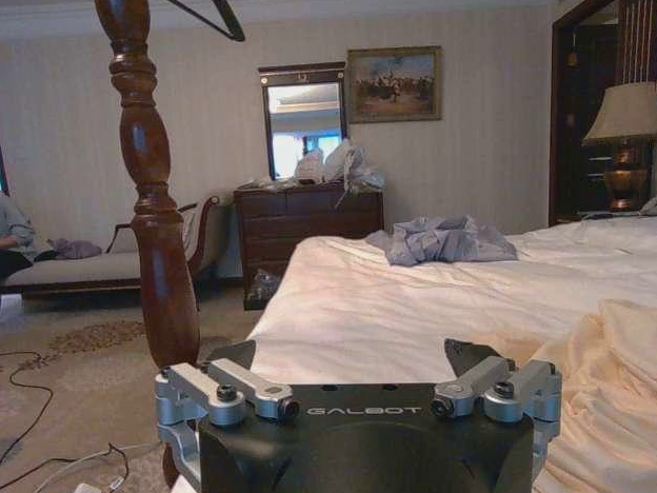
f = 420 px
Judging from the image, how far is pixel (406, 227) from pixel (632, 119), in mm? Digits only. 1769
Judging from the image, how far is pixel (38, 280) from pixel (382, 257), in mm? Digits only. 2912
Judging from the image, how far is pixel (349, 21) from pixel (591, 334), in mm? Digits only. 3672
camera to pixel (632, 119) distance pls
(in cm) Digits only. 228.7
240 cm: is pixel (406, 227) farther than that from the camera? Nope
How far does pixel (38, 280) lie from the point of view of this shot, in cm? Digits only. 307.7
